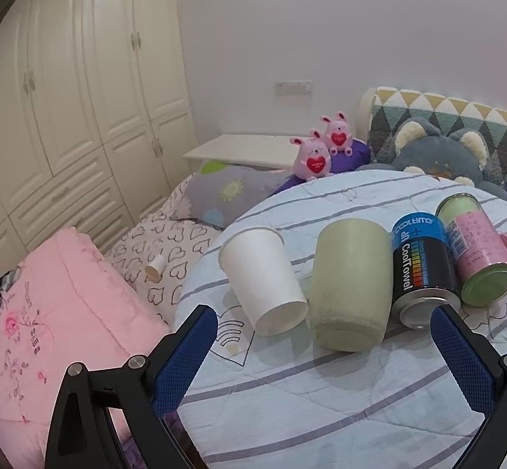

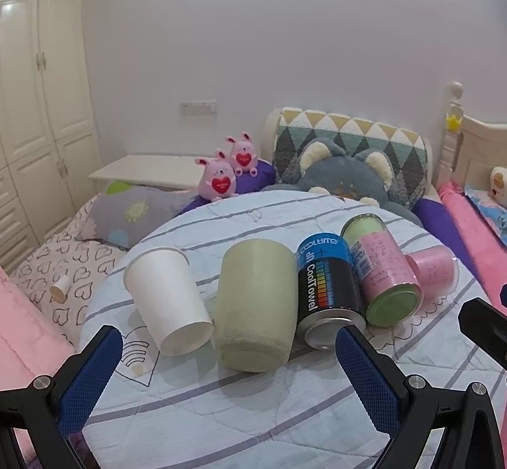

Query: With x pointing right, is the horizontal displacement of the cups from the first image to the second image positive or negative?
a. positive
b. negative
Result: b.
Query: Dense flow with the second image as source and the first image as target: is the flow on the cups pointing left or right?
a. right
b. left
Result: a.
